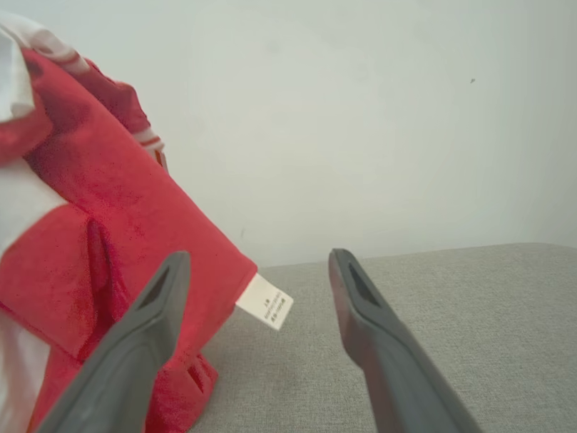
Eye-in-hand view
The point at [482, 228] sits 24.4 in from the camera.
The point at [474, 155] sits 23.0 in from the camera.
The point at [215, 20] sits 21.3 in from the camera.
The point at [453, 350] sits 11.5 in from the camera.
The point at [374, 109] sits 22.5 in from the camera.
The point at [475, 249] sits 18.8 in from the camera.
